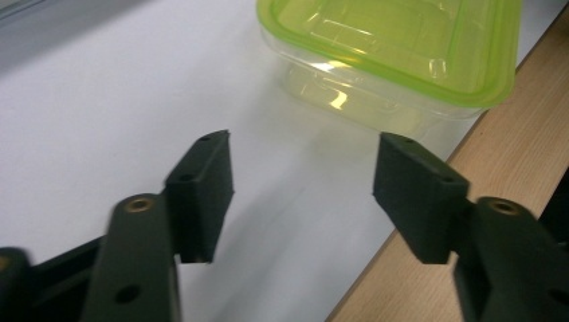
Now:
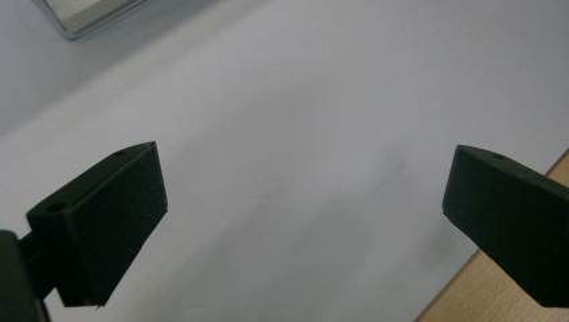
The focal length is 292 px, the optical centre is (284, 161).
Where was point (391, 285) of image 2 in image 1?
[287, 311]
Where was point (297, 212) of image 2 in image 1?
hidden
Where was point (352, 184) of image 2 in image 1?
[254, 212]
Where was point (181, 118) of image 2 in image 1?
[75, 145]
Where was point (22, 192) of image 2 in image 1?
out of view
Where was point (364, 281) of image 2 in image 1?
[262, 310]
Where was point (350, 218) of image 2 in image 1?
[252, 246]
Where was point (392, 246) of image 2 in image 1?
[290, 272]
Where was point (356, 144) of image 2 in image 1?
[260, 171]
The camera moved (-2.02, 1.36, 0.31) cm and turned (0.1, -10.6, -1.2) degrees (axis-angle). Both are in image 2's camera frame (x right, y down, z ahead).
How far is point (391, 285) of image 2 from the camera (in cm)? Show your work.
Match in image 1: (287, 311)
Lens distortion: small
With the camera's turn undone = (287, 311) rotated by (-0.1, 10.6, 1.2) degrees = (339, 315)
Shift in x = 339 - 391 = -52 px
Pixels from centre = 339 - 284 = 55 px
Depth = (focal length * move right - pixels from centre * move ahead) / shift = (292 * (-2.02) - 55 * 0.31) / (-52) = (-589.84 - 17.05) / (-52) = -606.89 / (-52) = 11.7 cm
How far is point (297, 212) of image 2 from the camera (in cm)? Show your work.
Match in image 1: hidden, so can't triangulate
Depth: about 13.1 cm
